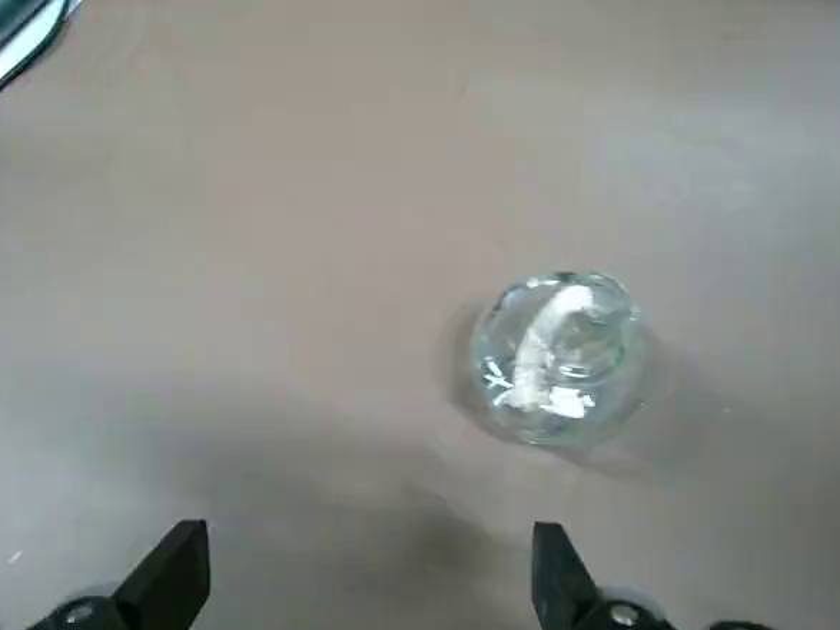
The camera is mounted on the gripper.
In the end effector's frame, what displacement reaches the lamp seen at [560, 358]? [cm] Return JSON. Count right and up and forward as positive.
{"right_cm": 6.7, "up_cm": 4.0, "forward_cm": 6.3}
